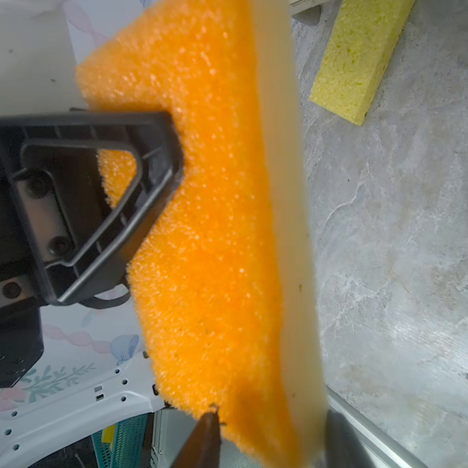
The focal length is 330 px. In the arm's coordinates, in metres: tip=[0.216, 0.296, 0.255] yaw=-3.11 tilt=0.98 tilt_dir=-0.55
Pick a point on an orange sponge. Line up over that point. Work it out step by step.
Orange sponge: pixel (219, 272)
Where the gripper would land: (267, 431)
Error right in the picture ≈ -0.006 m
Error up in the picture ≈ 0.043 m
Picture right, in the arm's axes = (cos(yaw), sin(yaw)) = (cos(-3.11), sin(-3.11)) = (-1.000, -0.032)
Picture up, in the arm's axes = (-sin(yaw), cos(yaw)) = (0.032, -1.000)
Move = error right × picture right + error up × picture up = -0.006 × (-1.000, -0.032) + 0.043 × (0.032, -1.000) = (0.007, -0.043) m
Goal = tip + move = (0.216, 0.296) + (0.007, -0.043) = (0.223, 0.253) m
Length of the move = √(0.007² + (-0.043)²) = 0.044 m
Lined up before the move (within 0.02 m)? 0.044 ≥ 0.02, so no
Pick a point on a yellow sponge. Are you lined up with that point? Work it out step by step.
Yellow sponge: pixel (374, 11)
Where the gripper would land: (267, 431)
Error right in the picture ≈ -0.103 m, after correcting for the viewing angle (in raw pixels, the point is right of the landing spot)
Error up in the picture ≈ 0.260 m
Picture right, in the arm's axes = (cos(yaw), sin(yaw)) = (cos(-3.11), sin(-3.11)) = (-1.000, -0.032)
Picture up, in the arm's axes = (-sin(yaw), cos(yaw)) = (0.032, -1.000)
Move = error right × picture right + error up × picture up = -0.103 × (-1.000, -0.032) + 0.260 × (0.032, -1.000) = (0.111, -0.257) m
Goal = tip + move = (0.216, 0.296) + (0.111, -0.257) = (0.327, 0.039) m
Length of the move = √(0.111² + (-0.257)²) = 0.280 m
Lined up (within 0.02 m)? 0.280 ≥ 0.02, so no
